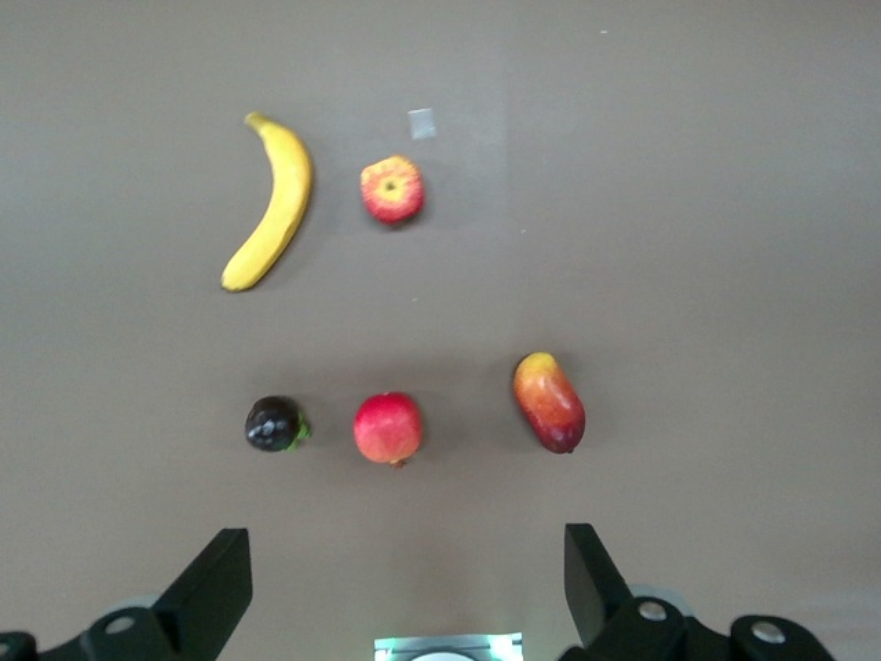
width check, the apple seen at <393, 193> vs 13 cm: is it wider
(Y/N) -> N
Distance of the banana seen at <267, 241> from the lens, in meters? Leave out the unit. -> 0.571
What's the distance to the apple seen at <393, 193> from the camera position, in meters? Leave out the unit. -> 0.535
